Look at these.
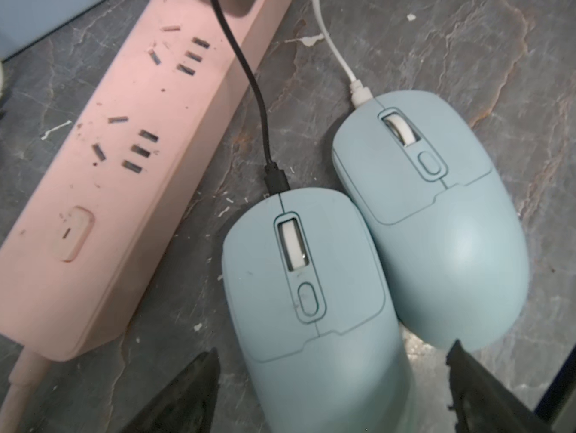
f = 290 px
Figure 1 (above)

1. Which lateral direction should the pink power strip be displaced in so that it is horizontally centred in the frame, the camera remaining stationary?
Right
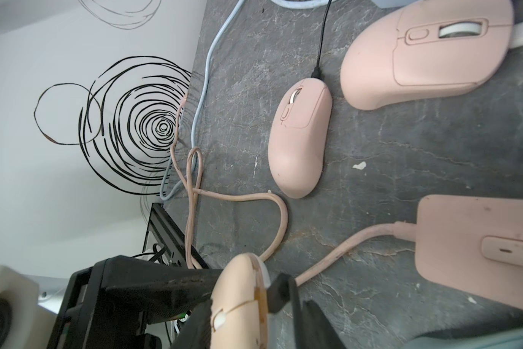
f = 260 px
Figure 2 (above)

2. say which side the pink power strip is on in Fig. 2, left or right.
Right
